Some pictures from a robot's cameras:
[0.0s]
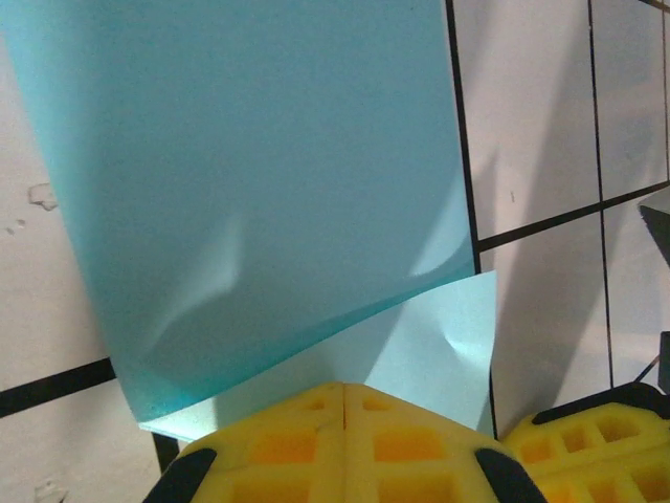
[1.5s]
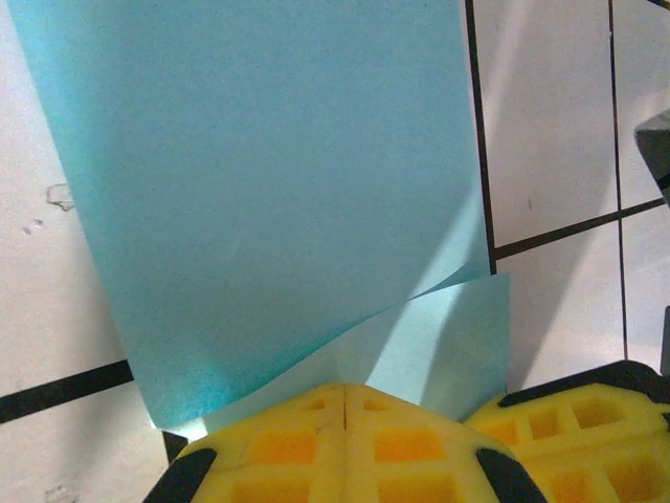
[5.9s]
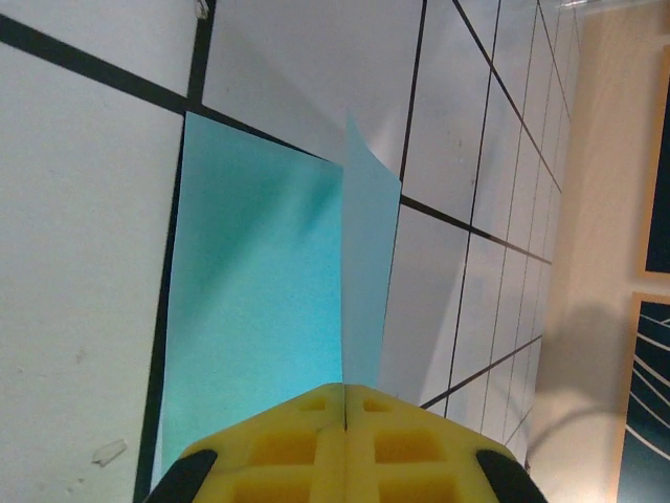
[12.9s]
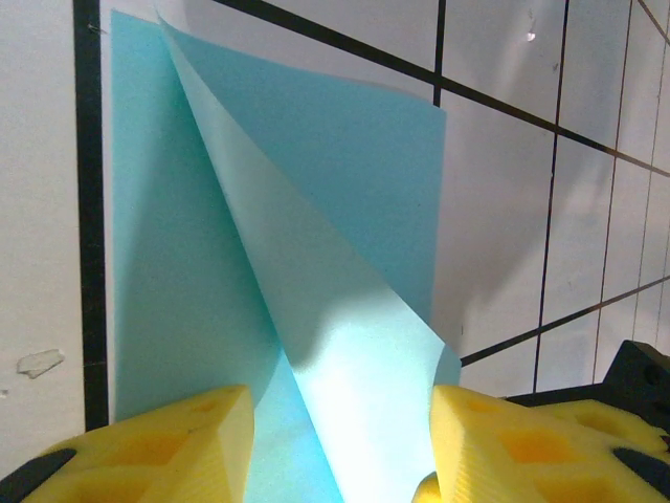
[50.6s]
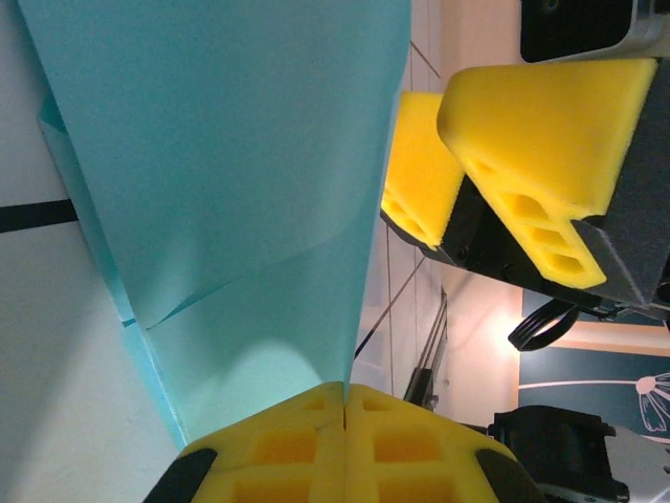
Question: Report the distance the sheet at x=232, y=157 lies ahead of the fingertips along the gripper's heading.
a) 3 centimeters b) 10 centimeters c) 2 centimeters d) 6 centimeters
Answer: a)

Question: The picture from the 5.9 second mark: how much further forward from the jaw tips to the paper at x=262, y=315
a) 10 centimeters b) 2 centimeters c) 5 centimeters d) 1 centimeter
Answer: b)

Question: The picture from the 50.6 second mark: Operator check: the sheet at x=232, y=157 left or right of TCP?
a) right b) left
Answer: b)

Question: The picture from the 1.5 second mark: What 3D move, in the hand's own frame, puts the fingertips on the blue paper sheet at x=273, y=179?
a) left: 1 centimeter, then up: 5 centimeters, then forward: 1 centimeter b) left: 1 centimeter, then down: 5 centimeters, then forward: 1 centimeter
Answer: a)

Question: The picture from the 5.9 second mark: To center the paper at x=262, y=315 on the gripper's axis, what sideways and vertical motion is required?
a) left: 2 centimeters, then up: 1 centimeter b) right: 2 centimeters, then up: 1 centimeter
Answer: a)

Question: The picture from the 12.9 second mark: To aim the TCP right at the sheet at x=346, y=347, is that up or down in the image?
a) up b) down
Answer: a)

